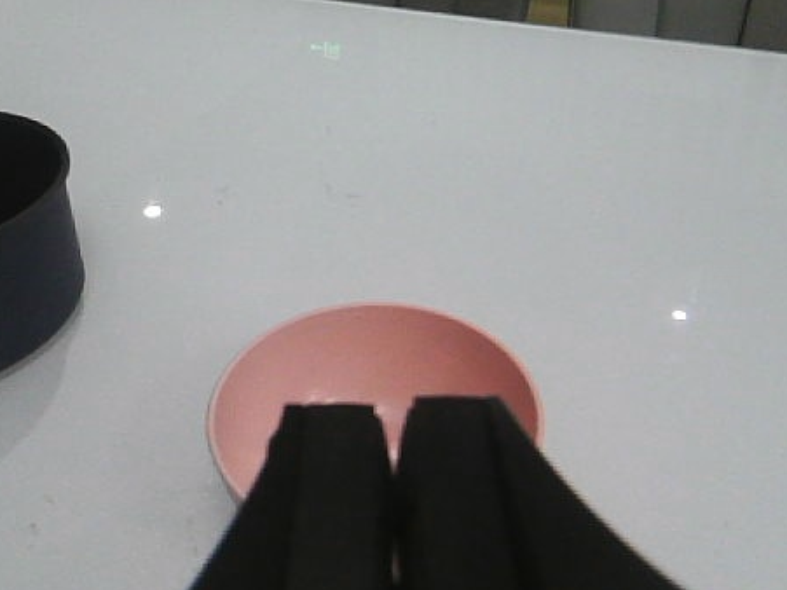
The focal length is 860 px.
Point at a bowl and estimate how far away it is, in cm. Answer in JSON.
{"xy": [376, 355], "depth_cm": 41.0}
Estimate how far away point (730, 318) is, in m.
0.49
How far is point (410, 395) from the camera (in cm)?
41.3
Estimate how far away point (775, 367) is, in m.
0.46
